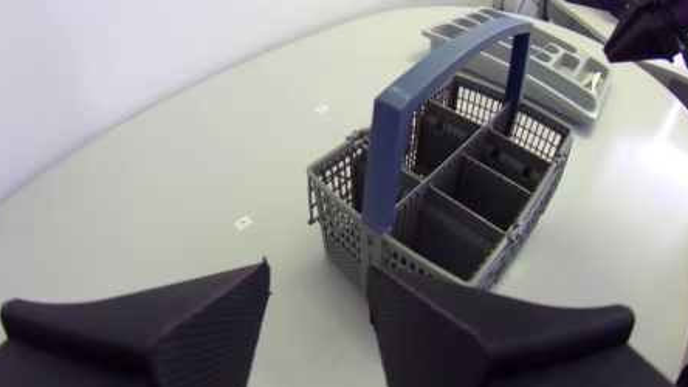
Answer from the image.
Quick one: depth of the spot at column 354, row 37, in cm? 72.5
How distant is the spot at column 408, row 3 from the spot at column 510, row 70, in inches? 30.5
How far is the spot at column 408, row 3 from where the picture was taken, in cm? 93.5
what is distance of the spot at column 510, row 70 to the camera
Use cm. 30.4
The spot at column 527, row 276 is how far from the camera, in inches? 12.5
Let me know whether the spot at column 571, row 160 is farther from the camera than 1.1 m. no
